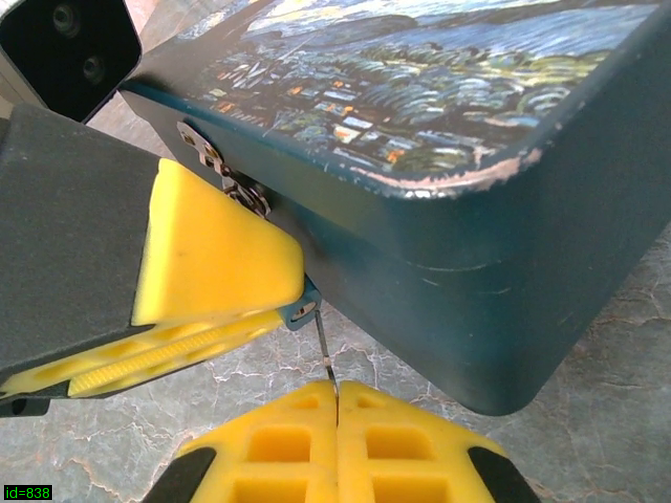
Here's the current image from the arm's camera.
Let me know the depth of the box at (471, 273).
58 mm
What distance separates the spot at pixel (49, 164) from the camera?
79 mm
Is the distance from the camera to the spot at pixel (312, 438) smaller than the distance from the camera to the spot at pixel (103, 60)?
Yep
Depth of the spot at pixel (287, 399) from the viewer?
81 mm
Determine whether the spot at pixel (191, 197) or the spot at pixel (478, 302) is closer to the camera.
The spot at pixel (478, 302)
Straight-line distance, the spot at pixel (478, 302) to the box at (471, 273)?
8 mm
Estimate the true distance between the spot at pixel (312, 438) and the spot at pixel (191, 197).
52 mm
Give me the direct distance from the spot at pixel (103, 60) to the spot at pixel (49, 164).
75 mm
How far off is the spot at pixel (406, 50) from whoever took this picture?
76 mm
